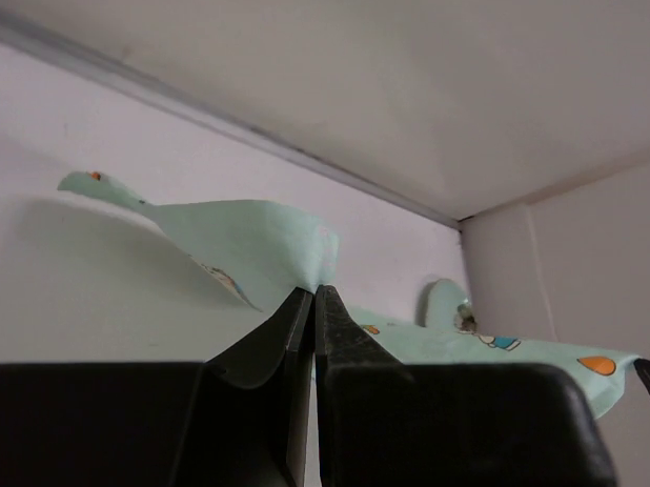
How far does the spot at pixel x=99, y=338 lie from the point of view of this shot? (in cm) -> 37.8
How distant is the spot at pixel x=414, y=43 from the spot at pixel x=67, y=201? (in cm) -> 40.2
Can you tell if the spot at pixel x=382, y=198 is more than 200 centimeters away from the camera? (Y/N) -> N.
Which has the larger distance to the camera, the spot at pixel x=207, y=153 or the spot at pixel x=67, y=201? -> spot at pixel x=207, y=153
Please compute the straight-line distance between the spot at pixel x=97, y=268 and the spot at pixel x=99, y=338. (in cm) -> 6.5
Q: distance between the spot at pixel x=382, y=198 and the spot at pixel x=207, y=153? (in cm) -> 36.3
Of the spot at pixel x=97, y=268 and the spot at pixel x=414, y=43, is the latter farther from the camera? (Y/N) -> Y.
